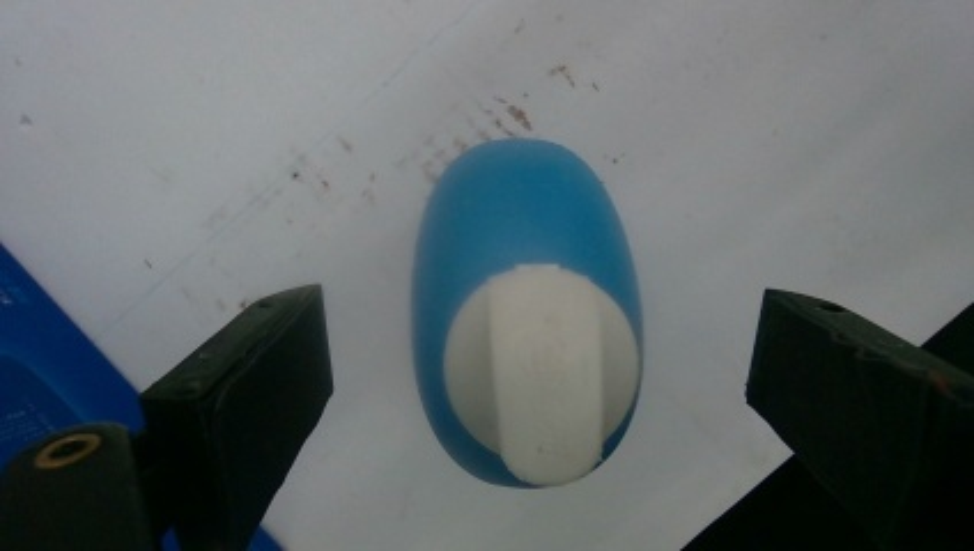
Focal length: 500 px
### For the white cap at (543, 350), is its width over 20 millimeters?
yes

